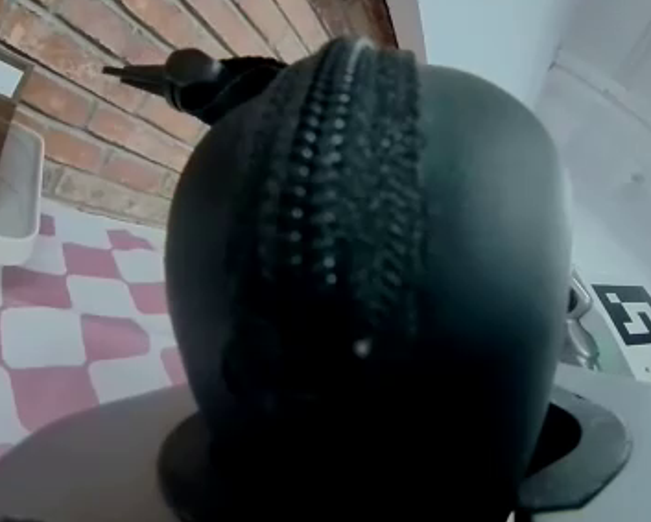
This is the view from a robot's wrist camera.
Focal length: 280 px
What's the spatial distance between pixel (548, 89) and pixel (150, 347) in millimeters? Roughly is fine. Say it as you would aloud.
three thousand one hundred twenty-one millimetres
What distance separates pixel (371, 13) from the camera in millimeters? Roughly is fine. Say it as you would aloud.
four hundred eighty-six millimetres
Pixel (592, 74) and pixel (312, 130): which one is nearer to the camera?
pixel (312, 130)
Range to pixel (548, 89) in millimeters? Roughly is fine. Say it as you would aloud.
one thousand seven hundred twenty-eight millimetres
